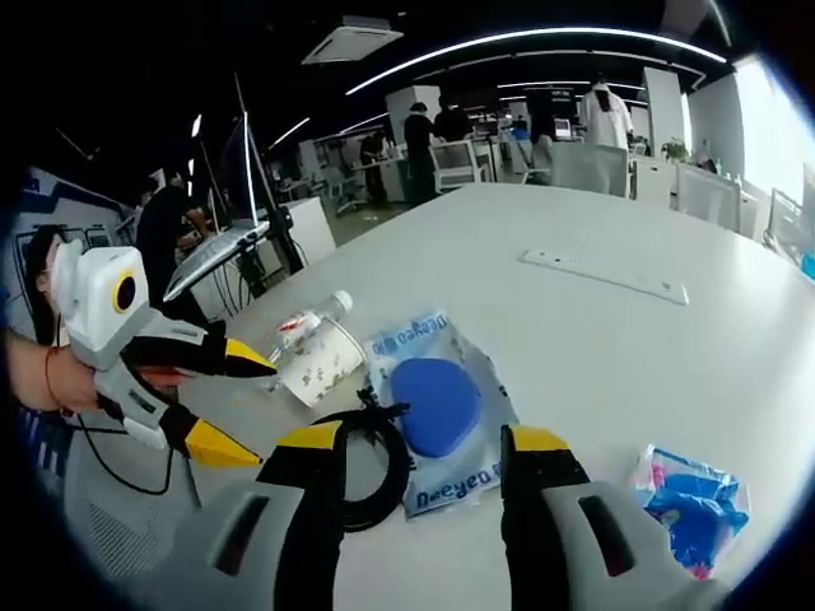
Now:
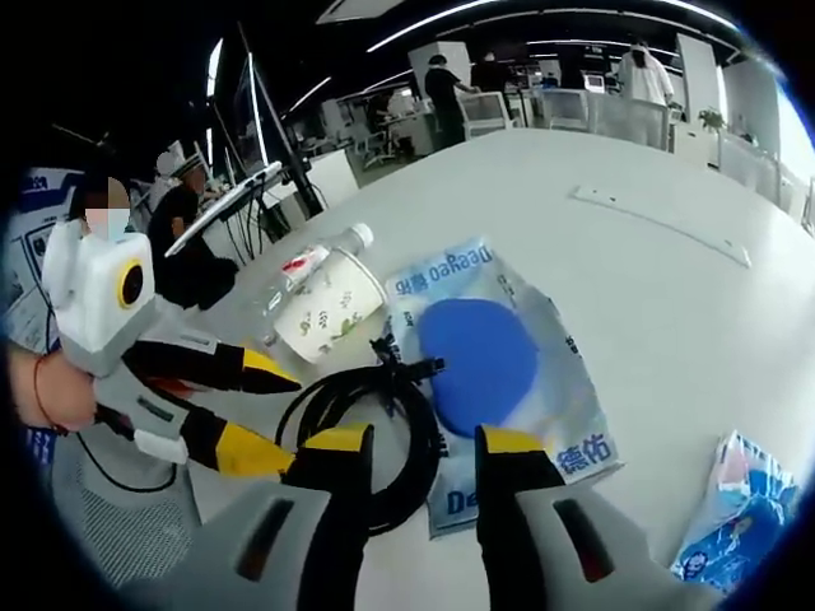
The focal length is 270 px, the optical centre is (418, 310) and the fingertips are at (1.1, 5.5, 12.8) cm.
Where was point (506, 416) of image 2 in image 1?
[454, 443]
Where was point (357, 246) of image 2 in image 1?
[338, 312]
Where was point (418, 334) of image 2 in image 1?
[391, 385]
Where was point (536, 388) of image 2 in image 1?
[476, 423]
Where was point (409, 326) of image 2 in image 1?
[384, 379]
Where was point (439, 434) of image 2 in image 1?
[409, 455]
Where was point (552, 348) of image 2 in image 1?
[489, 393]
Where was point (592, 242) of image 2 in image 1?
[532, 304]
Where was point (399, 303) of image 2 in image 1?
[375, 361]
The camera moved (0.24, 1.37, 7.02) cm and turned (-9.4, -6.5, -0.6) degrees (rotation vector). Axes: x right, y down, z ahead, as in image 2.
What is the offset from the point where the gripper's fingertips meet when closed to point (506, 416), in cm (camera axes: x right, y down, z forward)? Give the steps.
In image 1: (454, 443)
Lens distortion: too large to triangulate
Depth ≈ 13.6 cm
Right of the camera ≈ 4.9 cm
Down from the camera ≈ 5.9 cm
Offset = (right, down, depth) − fingertips = (4.9, 5.9, 13.6) − (1.1, 5.5, 12.8) = (3.8, 0.4, 0.8) cm
Is that point where the fingertips would close? maybe
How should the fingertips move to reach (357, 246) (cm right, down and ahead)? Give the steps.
In image 1: (338, 312)
Lens distortion: too large to triangulate
Depth ≈ 29.6 cm
Right of the camera ≈ -7.0 cm
Down from the camera ≈ -7.3 cm
Offset = (right, down, depth) − fingertips = (-7.0, -7.3, 29.6) − (1.1, 5.5, 12.8) = (-8.1, -12.8, 16.8) cm
Is that point where the fingertips would close? no
